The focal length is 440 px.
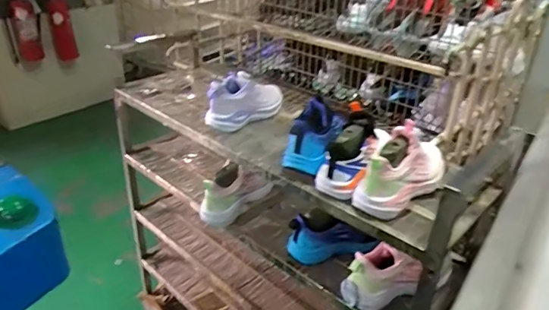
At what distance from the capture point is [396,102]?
1375 mm

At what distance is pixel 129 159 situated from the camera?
4.133 feet

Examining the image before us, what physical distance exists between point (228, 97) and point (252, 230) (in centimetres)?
32.4

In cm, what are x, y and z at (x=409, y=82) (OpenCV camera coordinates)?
(40.3, -21.7, 132.3)

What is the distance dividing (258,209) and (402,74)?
1.987 ft

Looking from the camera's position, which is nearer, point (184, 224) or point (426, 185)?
point (426, 185)

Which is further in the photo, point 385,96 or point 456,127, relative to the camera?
point 385,96

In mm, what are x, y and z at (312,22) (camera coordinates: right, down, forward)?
(137, -482, 1609)

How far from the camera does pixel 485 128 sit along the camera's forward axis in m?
1.202

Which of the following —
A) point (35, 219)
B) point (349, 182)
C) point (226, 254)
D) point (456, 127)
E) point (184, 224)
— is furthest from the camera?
point (184, 224)

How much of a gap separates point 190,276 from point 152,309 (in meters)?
0.260

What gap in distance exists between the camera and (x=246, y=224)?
1.070 meters

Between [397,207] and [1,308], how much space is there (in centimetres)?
61.2

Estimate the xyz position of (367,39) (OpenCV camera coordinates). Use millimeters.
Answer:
(299, -370, 1424)

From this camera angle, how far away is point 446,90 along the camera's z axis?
127.4cm

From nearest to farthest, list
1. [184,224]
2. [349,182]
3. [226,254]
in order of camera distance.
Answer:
[349,182]
[226,254]
[184,224]

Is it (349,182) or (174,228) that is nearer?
(349,182)

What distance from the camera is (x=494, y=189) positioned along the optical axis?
2.822 feet

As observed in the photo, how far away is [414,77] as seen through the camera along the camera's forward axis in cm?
131.1

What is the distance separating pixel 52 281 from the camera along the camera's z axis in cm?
65.1

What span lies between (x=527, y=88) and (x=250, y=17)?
1.155m

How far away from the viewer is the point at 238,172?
1.039 meters

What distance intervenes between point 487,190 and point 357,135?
0.280m
